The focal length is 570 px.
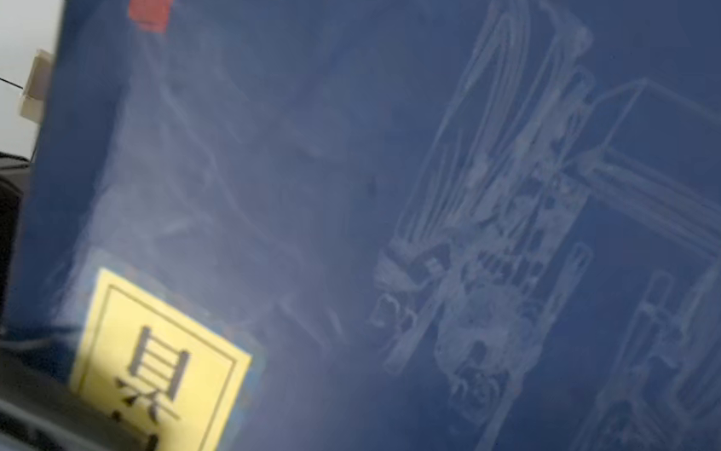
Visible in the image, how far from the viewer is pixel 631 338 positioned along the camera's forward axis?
78 mm

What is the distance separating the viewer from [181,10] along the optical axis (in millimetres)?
97

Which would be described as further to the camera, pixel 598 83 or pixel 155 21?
pixel 155 21

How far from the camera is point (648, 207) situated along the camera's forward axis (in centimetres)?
7.6

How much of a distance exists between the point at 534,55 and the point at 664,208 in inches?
1.05

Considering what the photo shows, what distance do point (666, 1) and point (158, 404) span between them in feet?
0.321

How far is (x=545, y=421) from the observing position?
0.272 feet

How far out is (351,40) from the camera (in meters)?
0.089

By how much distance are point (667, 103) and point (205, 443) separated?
3.49 inches

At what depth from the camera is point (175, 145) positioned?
98 mm

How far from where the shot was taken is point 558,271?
0.266 ft

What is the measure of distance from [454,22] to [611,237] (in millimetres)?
36

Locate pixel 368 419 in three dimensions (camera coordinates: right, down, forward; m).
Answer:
(0.002, 0.030, 0.092)

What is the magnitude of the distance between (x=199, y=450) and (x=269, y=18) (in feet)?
0.221

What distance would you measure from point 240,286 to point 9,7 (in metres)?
0.573

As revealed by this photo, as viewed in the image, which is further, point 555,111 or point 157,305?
point 157,305

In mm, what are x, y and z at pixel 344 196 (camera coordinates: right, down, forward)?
(-2, -4, 90)

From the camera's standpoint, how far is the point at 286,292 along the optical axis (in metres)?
0.093

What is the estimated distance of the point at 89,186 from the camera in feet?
0.341

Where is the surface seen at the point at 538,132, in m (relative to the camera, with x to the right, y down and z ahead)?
(0.026, -0.012, 0.081)

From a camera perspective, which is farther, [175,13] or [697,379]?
[175,13]
